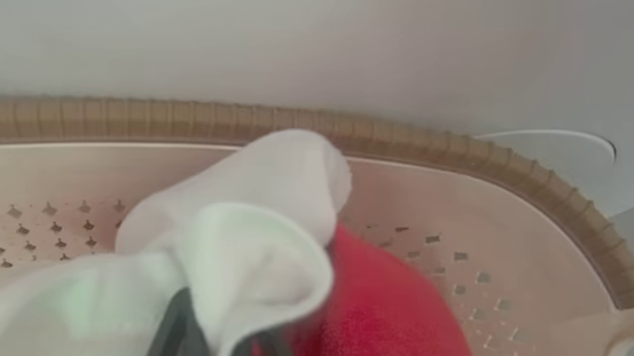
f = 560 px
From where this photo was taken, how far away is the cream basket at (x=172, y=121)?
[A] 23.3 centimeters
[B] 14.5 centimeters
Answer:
[A]
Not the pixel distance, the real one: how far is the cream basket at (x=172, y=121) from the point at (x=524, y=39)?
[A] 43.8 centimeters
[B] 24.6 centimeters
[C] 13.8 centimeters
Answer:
[C]
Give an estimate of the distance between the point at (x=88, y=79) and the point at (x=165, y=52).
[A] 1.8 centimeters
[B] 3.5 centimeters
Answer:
[B]
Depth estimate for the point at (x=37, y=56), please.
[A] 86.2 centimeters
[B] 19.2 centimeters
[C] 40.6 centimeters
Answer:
[B]
